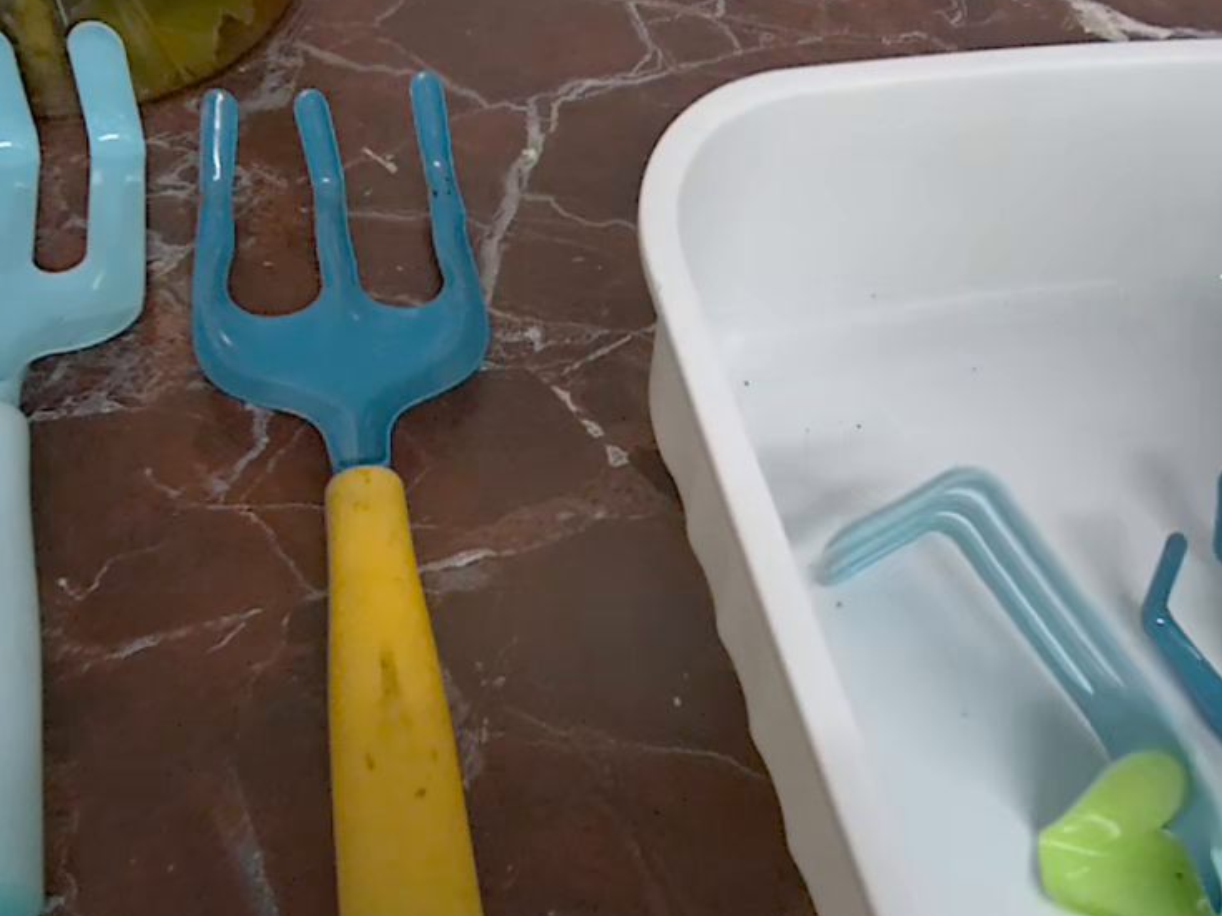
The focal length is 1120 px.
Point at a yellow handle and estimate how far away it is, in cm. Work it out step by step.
Pixel: (411, 906)
Edge pixels: (330, 740), (452, 732)
Size in pixels = √((452 - 330)² + (740 - 732)²) = 122 px
Real size ≈ 2.3 cm
Depth = focal length · real size / size in pixels = 1120 · 2.3 / 122 = 21.1 cm
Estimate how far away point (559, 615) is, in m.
0.25
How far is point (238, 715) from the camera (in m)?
0.23
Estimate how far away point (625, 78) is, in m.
0.36
